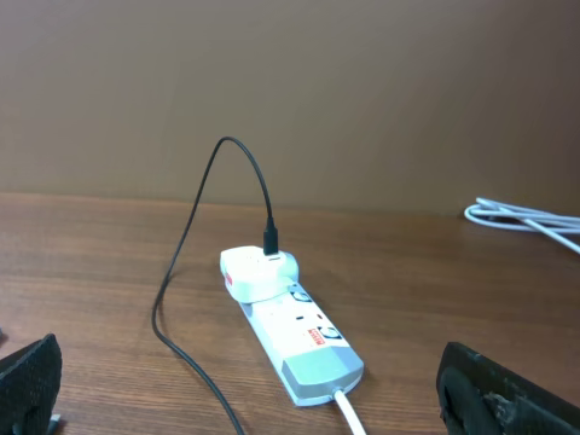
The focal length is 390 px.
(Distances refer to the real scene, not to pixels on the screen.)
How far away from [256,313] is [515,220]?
48.9cm

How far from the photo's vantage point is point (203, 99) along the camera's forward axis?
22.37 inches

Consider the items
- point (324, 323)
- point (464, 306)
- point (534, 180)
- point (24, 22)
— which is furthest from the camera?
point (534, 180)

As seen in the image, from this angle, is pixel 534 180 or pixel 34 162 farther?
pixel 534 180

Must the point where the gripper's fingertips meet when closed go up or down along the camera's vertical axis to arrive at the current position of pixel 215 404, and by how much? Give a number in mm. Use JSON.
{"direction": "down", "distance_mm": 108}

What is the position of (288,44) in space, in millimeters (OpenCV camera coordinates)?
(-3, -239, 540)

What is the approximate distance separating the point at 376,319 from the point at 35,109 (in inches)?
22.47

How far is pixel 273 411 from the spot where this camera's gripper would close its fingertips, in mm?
230

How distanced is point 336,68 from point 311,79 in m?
0.04

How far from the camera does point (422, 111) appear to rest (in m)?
0.59

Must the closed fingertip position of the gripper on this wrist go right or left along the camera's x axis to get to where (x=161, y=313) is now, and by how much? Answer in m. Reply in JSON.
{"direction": "left", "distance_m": 0.119}

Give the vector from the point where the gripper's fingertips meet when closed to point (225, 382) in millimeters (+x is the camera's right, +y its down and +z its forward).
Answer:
(-43, 100, 220)

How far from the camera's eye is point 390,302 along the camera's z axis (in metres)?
0.43

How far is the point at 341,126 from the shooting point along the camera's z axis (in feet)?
1.95

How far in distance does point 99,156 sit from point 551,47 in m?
0.67

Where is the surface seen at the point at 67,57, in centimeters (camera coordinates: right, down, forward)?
(-32.2, -23.2, 53.3)

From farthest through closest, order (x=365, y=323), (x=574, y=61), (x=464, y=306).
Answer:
(x=574, y=61)
(x=464, y=306)
(x=365, y=323)

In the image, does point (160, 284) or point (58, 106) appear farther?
point (58, 106)

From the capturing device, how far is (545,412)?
0.07 meters

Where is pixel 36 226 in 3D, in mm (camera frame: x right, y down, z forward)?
(-355, 13, 515)

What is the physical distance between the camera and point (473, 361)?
0.09 meters

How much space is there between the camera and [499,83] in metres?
0.57

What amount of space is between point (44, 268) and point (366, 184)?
0.47 metres

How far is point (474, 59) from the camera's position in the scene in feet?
1.84

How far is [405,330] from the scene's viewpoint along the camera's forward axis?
0.40 metres

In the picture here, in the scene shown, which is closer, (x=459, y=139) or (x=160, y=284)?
(x=160, y=284)

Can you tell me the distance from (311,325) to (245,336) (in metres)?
0.06
